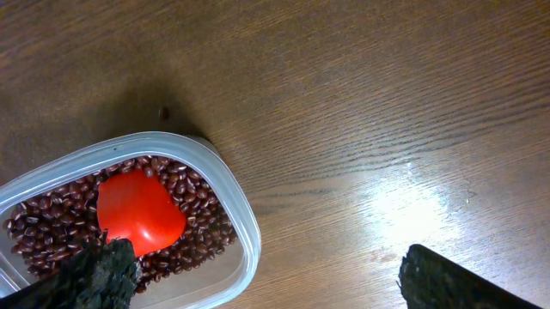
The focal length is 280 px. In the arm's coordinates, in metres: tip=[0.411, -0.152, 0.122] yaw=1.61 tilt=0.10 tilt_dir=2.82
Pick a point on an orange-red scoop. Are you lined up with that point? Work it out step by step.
Orange-red scoop: pixel (140, 215)
Where the gripper would land: (267, 144)
Offset right in the picture ≈ -0.078 m
Offset up in the picture ≈ -0.027 m
Picture right, in the arm's axes = (cos(yaw), sin(yaw)) = (cos(1.61), sin(1.61)) = (-0.039, 0.999)
Picture up, in the arm's axes = (-sin(yaw), cos(yaw)) = (-0.999, -0.039)
Move = offset right · picture right + offset up · picture up = -0.078 · (-0.039, 0.999) + (-0.027) · (-0.999, -0.039) = (0.030, -0.077) m
New position = tip + move = (0.411, -0.152) + (0.030, -0.077) = (0.441, -0.229) m
Distance to move = √(0.030² + (-0.077)²) = 0.083 m
Lined up (within 0.02 m)? 0.083 ≥ 0.02, so no
